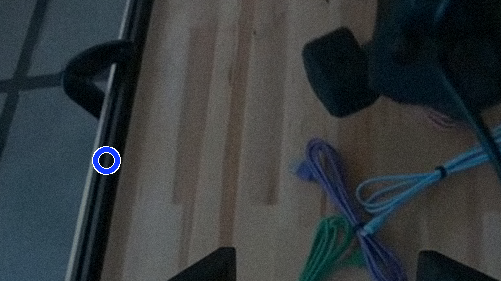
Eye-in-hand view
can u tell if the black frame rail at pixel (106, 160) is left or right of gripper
Left.

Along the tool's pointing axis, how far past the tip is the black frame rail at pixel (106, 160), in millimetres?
About 365 mm.

